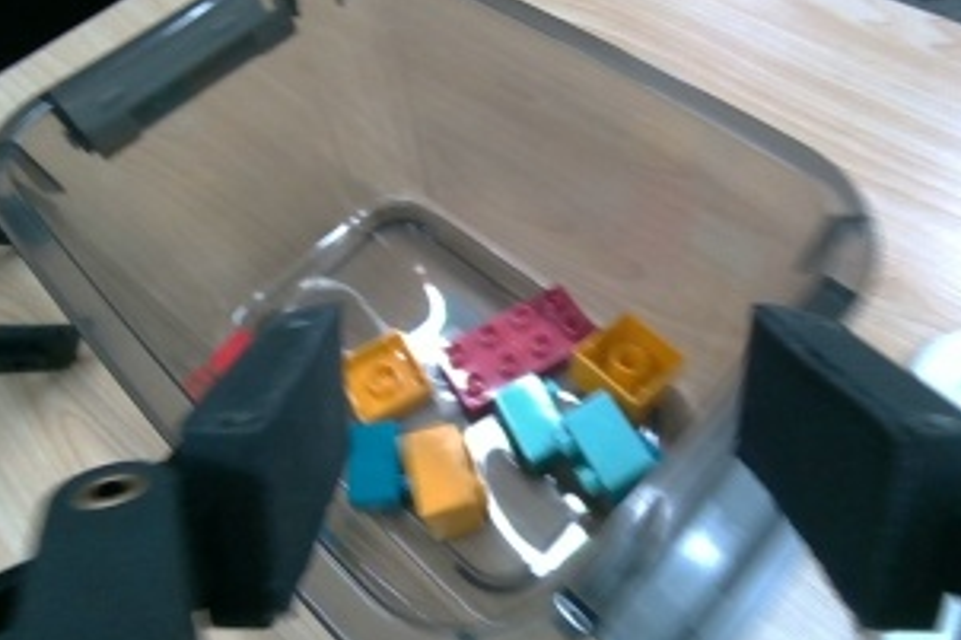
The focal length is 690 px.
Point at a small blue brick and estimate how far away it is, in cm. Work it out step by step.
Location: (373, 479)
Endpoints: (375, 425), (375, 507)
Apparent size = 507 - 425 = 82 px
Physical size ≈ 3.1 cm
Distance = focal length · physical size / apparent size = 690 · 3.1 / 82 = 26.1 cm
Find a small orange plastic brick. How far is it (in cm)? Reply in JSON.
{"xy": [389, 386], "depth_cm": 28.3}
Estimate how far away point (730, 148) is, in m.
0.188
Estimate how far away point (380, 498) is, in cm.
25.6
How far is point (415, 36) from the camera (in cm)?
27.0
